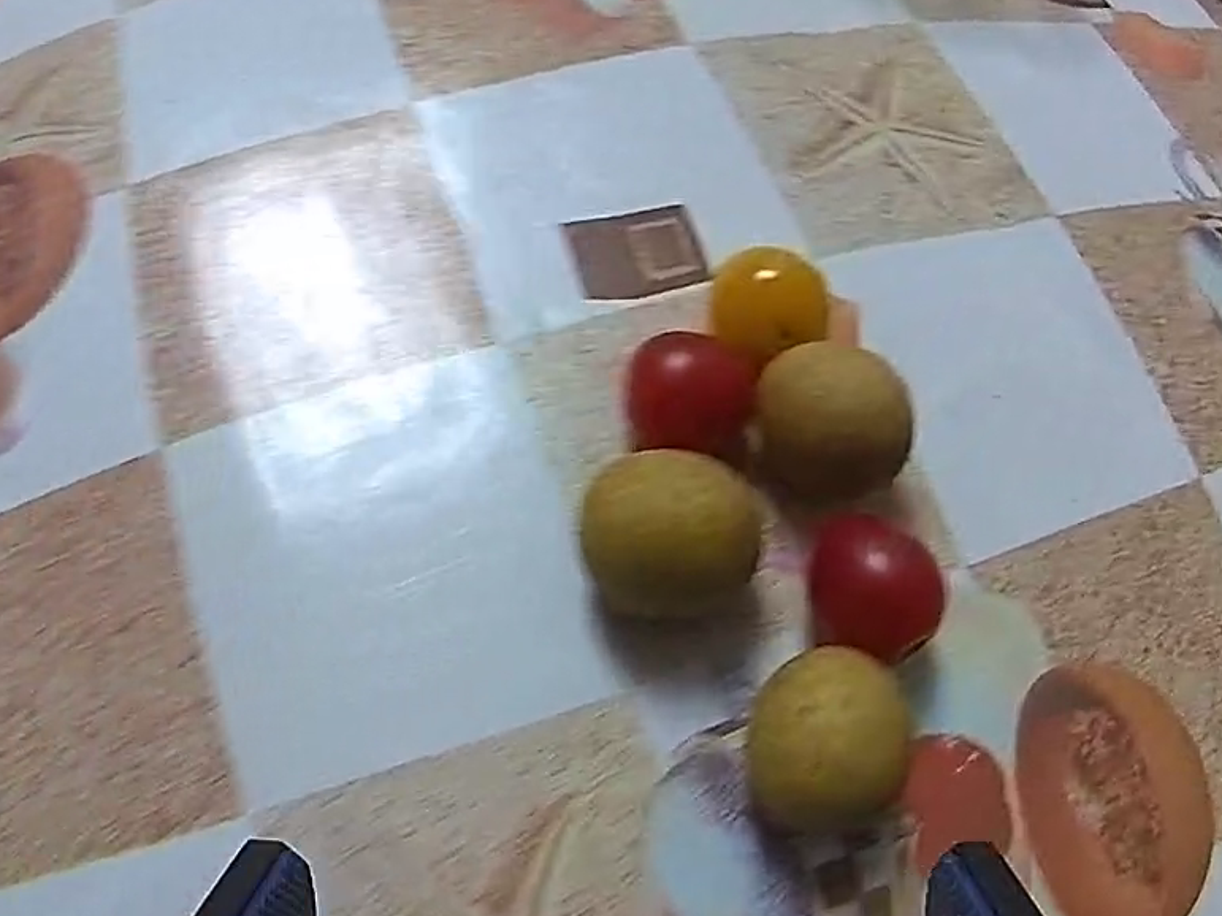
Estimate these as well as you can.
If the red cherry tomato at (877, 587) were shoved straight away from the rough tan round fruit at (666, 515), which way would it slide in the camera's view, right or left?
right

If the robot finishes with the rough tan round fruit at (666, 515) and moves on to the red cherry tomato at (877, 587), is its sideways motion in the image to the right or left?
right

